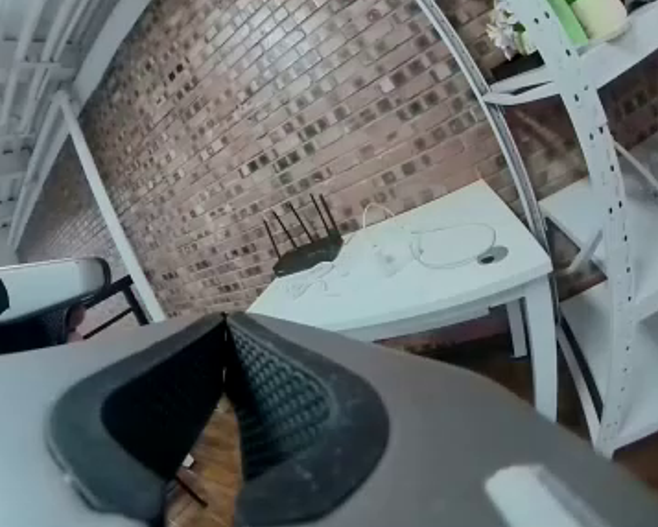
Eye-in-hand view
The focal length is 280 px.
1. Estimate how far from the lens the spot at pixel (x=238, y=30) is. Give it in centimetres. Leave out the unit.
85.8
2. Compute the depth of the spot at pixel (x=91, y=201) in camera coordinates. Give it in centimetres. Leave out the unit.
170.0
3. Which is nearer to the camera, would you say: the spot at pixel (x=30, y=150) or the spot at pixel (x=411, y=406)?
spot at pixel (x=411, y=406)
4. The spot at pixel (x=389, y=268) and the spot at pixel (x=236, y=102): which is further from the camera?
spot at pixel (x=236, y=102)
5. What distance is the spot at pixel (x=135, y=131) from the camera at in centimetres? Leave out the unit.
126.4
